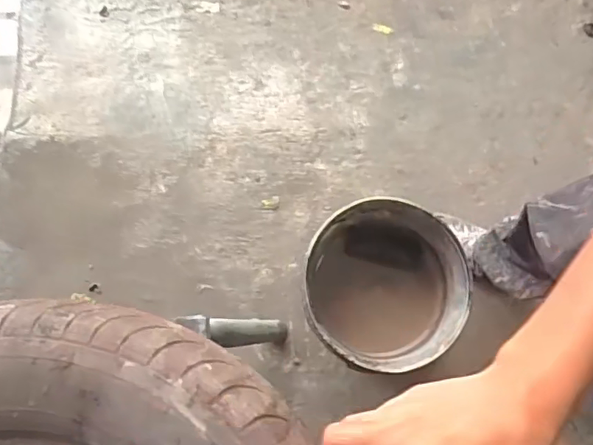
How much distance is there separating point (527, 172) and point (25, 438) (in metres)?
1.35

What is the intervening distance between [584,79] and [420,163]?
1.548 ft

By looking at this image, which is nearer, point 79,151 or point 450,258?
point 450,258

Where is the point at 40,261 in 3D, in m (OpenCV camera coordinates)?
(-0.603, 0.093, 1.291)

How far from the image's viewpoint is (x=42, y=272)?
4.213 feet

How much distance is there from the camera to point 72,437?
0.43 m

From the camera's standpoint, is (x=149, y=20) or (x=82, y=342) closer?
(x=82, y=342)

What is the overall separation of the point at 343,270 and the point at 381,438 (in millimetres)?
914

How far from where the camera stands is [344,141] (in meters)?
1.39

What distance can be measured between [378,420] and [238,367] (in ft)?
0.55

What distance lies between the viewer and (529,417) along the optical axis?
1.043 ft

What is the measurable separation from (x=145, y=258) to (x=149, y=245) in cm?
3.3

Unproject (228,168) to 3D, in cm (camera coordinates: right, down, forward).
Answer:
(-16.9, -13.5, 136.7)

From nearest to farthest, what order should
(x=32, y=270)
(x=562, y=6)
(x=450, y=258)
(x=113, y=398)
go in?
(x=113, y=398), (x=450, y=258), (x=32, y=270), (x=562, y=6)

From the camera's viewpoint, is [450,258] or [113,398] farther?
[450,258]

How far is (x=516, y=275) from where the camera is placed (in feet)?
3.75

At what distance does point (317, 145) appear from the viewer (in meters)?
1.39

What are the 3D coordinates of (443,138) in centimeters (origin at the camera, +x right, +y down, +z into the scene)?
(35.6, -20.4, 132.7)

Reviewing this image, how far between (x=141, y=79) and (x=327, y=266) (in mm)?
659

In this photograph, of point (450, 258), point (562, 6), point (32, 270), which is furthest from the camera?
point (562, 6)

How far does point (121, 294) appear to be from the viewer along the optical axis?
51.41 inches

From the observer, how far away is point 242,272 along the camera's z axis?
133.6 centimetres

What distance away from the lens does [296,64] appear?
1418mm
